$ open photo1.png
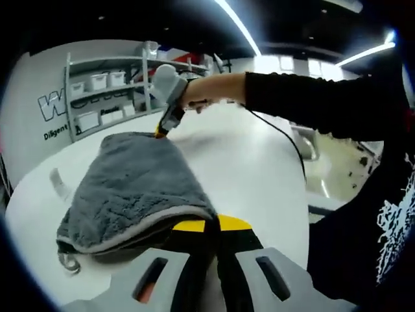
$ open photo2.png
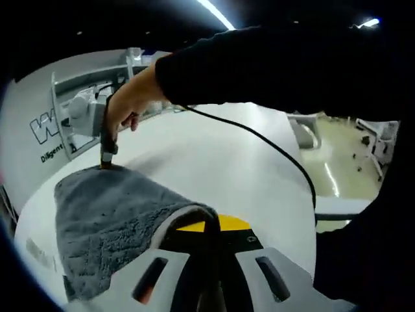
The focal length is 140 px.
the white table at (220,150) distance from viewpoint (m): 0.27
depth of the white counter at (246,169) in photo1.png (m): 0.22
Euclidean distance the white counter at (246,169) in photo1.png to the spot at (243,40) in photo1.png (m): 5.46
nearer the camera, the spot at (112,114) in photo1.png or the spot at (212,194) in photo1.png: spot at (212,194) in photo1.png
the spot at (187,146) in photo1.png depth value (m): 0.34
